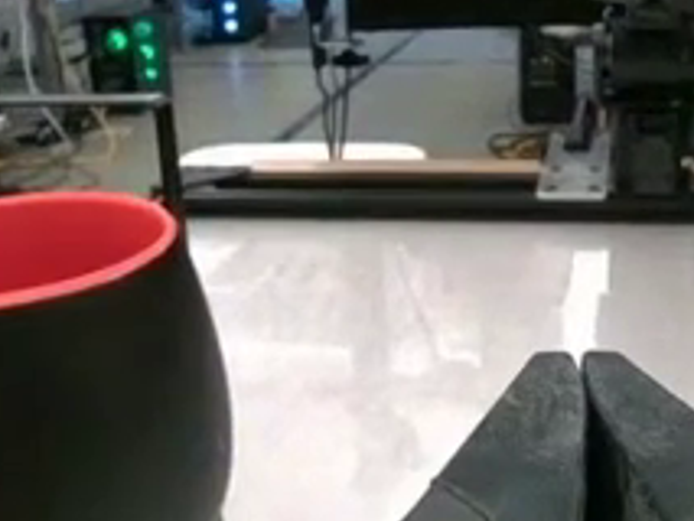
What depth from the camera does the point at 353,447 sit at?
1.561ft

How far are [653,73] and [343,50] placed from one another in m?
0.51

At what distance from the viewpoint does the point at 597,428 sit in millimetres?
87

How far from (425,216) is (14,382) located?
54.4 centimetres

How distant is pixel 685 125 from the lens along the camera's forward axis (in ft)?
2.37

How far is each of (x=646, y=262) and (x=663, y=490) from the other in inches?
23.86

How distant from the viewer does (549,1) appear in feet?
3.19

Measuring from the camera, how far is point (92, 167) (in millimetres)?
3536

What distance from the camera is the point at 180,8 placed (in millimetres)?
4441

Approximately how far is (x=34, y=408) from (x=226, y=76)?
3.82m

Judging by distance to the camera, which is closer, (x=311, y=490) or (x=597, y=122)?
(x=311, y=490)

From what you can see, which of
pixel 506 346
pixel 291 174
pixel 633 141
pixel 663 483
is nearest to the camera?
pixel 663 483

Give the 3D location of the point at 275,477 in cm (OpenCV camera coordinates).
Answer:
(-2.9, 9.2, 45.9)

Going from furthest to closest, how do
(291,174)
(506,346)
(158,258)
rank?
(291,174) → (506,346) → (158,258)

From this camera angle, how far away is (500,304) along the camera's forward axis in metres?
0.61

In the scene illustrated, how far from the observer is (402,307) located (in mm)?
623

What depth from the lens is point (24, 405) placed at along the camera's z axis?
262 millimetres

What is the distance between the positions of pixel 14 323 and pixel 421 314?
373mm

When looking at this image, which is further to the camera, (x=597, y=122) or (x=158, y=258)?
(x=597, y=122)

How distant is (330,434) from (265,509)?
0.06 m

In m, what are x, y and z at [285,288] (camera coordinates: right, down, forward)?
(-0.036, 0.017, 0.669)

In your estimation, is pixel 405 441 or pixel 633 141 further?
pixel 633 141

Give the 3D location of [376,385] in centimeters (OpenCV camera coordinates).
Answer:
(1.6, 6.2, 52.9)
